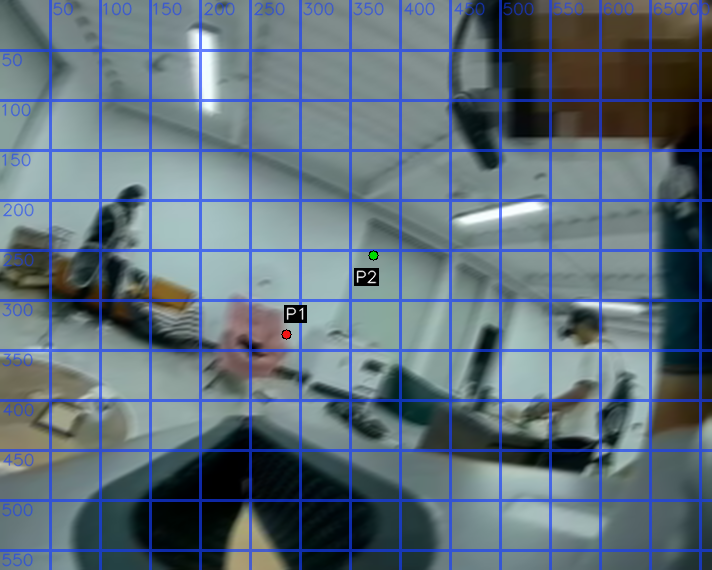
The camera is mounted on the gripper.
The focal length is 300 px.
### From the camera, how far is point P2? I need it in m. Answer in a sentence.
I'd estimate 4.75 metres.

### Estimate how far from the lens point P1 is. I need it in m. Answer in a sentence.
The camera is 4.10 metres from point P1.

